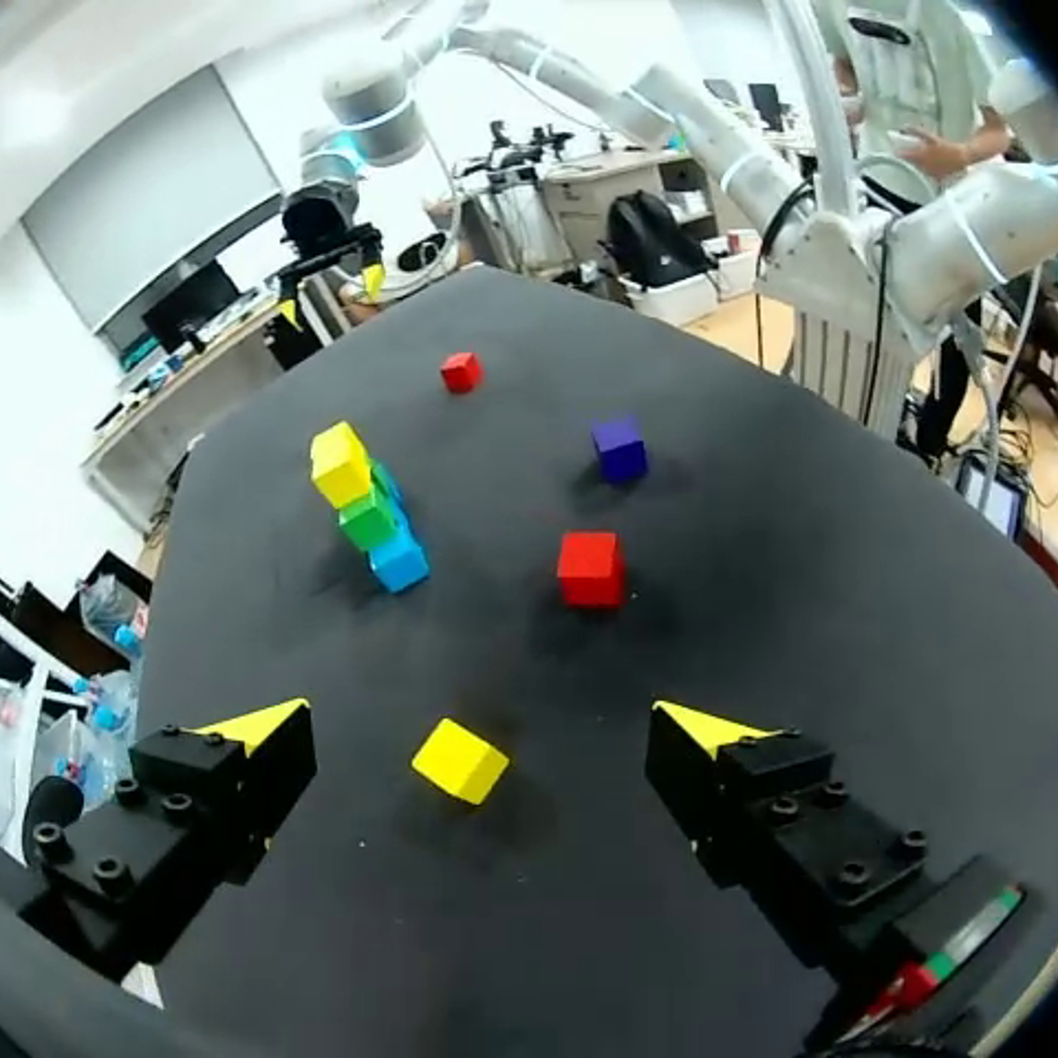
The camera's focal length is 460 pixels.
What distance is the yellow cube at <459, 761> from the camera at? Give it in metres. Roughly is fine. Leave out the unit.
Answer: 0.20
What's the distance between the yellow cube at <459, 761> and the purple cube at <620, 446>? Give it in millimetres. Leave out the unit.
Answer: 217
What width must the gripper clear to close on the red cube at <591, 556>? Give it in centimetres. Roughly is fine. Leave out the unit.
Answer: 3
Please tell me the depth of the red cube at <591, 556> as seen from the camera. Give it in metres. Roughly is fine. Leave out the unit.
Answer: 0.25
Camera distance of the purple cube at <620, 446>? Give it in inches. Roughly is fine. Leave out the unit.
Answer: 12
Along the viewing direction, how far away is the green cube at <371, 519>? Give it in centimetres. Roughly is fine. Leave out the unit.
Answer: 31
